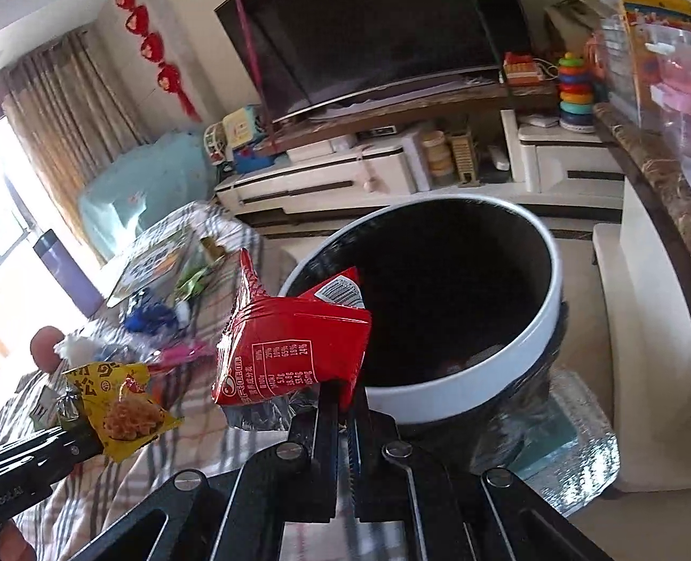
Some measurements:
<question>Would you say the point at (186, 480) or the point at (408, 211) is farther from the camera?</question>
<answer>point at (408, 211)</answer>
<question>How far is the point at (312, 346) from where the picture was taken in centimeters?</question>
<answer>11.4</answer>
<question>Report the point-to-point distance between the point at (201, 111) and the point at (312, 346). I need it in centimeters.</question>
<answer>198.1</answer>
